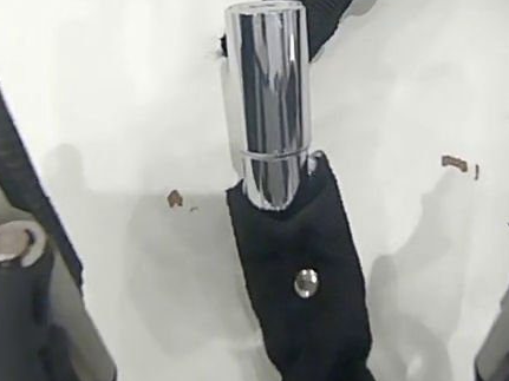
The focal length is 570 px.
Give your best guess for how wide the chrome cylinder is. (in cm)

roughly 1.8 centimetres

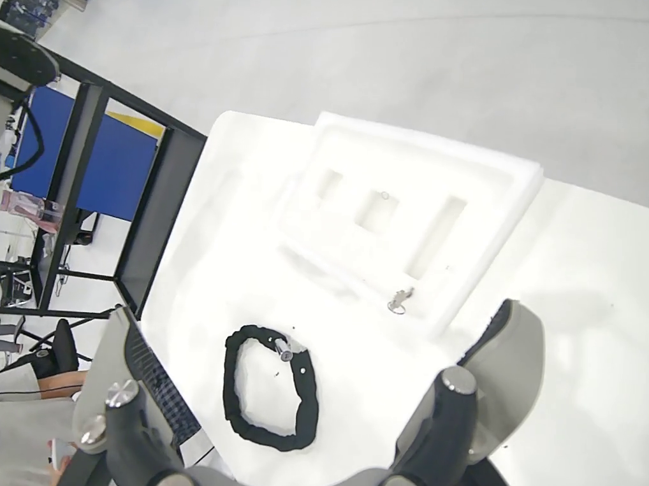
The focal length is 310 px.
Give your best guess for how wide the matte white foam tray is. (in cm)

roughly 20.7 centimetres

